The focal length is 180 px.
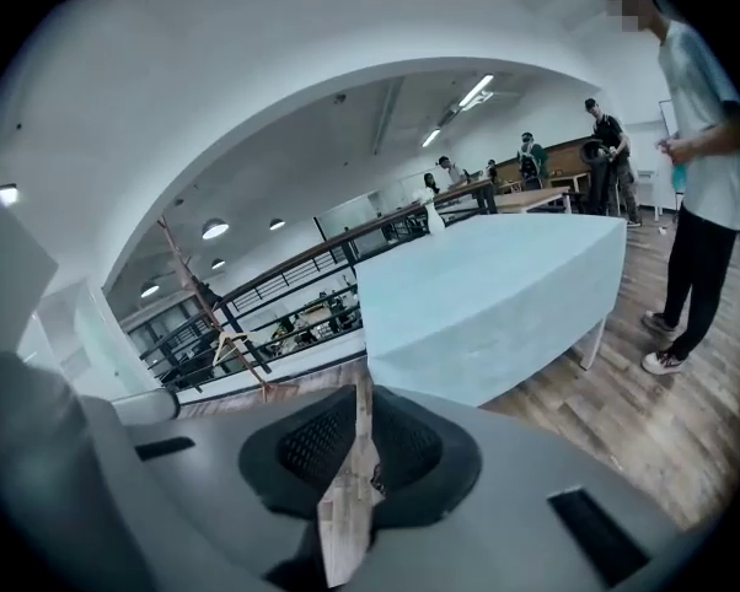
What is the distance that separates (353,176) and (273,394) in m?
6.791

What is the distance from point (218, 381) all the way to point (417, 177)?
7.833 metres

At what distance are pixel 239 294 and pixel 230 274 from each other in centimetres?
690.7

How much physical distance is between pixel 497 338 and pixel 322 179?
715.3 cm

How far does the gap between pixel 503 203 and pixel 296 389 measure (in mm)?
2561

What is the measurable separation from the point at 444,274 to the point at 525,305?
27.1 cm

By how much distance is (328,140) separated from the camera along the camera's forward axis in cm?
398.7

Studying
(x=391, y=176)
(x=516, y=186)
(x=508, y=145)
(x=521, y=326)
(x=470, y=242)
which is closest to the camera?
(x=521, y=326)

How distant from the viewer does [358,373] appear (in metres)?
1.416

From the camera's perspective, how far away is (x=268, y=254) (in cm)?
674.0

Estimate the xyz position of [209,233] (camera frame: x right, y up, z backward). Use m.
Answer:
(-2.920, 1.141, -2.653)

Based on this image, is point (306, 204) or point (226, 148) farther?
point (306, 204)

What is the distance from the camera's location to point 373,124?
3991 millimetres

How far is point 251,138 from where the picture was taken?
2513mm

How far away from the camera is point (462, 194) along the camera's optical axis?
130.0cm

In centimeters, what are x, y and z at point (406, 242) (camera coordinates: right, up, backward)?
(27.7, 40.6, -137.6)

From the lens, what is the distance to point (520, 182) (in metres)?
3.728

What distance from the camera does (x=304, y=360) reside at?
173.1 cm

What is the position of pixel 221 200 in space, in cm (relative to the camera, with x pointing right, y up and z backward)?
(-398.4, 259.1, -387.5)

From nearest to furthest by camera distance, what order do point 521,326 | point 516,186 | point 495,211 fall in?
point 521,326, point 495,211, point 516,186

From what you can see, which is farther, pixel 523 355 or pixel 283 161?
pixel 283 161

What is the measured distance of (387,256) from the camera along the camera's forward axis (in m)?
1.157
